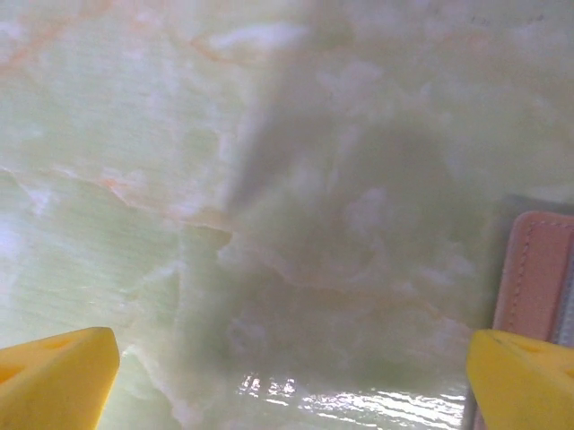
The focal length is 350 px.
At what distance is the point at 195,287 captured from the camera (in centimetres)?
11.0

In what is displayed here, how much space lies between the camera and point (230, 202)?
109 mm

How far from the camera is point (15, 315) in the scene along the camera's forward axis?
0.372ft

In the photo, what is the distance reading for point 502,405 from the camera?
0.08m

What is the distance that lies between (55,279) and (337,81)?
4.29 inches

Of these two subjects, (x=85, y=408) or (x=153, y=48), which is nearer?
(x=85, y=408)

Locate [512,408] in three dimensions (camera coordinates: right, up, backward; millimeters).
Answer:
(49, -42, -76)

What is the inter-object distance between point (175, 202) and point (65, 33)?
0.06 m

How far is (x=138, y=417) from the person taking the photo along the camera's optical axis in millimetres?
112

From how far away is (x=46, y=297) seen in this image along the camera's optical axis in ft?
0.37

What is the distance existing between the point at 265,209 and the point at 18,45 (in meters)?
0.09

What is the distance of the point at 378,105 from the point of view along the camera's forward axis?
0.11 metres

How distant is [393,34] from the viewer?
10.6 centimetres

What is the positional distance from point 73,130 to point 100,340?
0.07 metres

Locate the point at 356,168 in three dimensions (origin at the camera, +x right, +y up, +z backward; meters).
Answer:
(0.021, 0.014, -0.107)

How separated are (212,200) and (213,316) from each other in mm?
37

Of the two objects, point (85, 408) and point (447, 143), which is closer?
point (85, 408)

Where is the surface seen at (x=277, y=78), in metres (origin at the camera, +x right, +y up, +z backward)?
(-0.003, 0.042, -0.107)

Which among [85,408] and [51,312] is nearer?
[85,408]

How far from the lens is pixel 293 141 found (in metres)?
0.11
